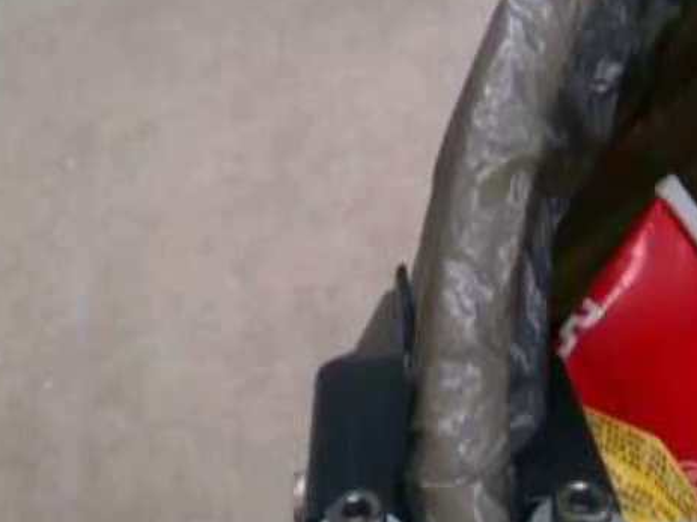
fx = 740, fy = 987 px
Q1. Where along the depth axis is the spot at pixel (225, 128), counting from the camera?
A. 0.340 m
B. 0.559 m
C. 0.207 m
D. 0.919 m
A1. D

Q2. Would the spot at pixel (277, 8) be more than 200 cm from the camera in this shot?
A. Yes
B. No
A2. B

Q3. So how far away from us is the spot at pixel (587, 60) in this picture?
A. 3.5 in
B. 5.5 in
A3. B

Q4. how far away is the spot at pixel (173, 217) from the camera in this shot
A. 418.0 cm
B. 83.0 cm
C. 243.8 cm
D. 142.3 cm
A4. B

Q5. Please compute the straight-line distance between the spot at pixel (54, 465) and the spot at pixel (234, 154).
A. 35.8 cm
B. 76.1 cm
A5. A

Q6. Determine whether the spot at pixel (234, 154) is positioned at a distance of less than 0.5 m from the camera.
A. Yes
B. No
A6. B

